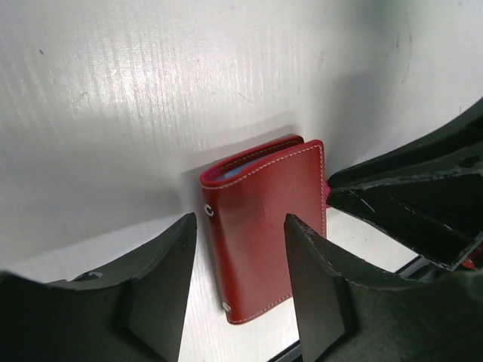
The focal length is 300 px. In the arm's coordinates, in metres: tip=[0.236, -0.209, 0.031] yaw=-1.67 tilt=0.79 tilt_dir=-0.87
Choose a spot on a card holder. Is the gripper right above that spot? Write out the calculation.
Card holder: at (264, 227)
Where the gripper would land: (234, 215)
Offset right in the picture ~ 0.020 m
Offset up in the picture ~ -0.013 m
Picture right, in the arm's axes = (cos(yaw), sin(yaw)) = (cos(-1.67), sin(-1.67)) = (-0.099, -0.995)
Picture up, in the arm's axes = (-sin(yaw), cos(yaw)) = (0.995, -0.099)
Move = offset right * picture right + offset up * picture up = 0.020 * (-0.099, -0.995) + (-0.013) * (0.995, -0.099) = (-0.015, -0.019) m
Goal = tip + move = (0.236, -0.209) + (-0.015, -0.019) = (0.221, -0.228) m
Distance to move = sqrt((-0.015)**2 + (-0.019)**2) = 0.024 m
Lined up (within 0.02 m)? 0.024 >= 0.02, so no
